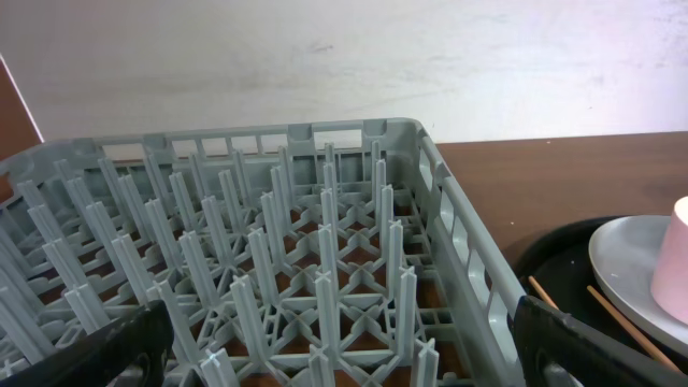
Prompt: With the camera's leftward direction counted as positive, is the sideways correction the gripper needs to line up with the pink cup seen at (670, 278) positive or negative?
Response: negative

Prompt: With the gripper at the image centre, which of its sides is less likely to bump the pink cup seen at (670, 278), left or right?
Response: left

